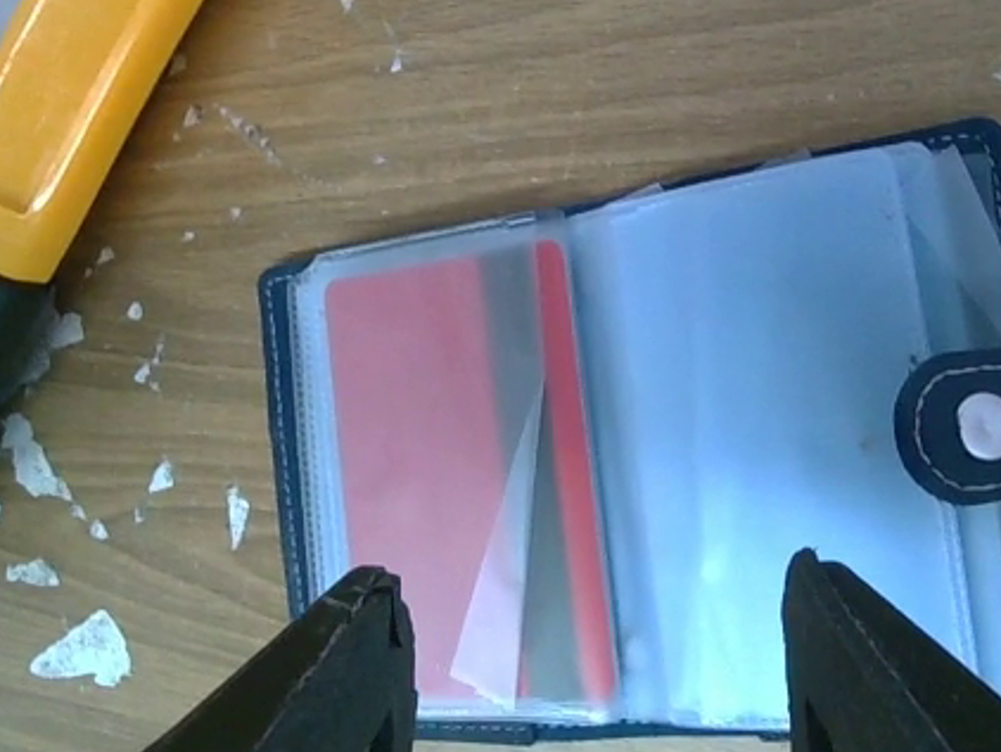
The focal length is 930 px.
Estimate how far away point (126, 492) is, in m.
0.229
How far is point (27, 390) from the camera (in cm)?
24.4
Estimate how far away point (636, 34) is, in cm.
18.8
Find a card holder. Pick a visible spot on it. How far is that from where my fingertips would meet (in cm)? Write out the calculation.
Where the fingertips would meet: at (599, 619), depth: about 9.6 cm
Card holder: at (587, 416), depth: about 17.4 cm
Ahead = object depth - fingertip depth = 17.4 - 9.6 = 7.8 cm
Right of the fingertips: about -0.2 cm
Down from the fingertips: about -1.1 cm
Straight-line distance = sqrt(ahead^2 + right^2 + down^2) = sqrt(7.8^2 + (-0.2)^2 + (-1.1)^2) = 7.9 cm
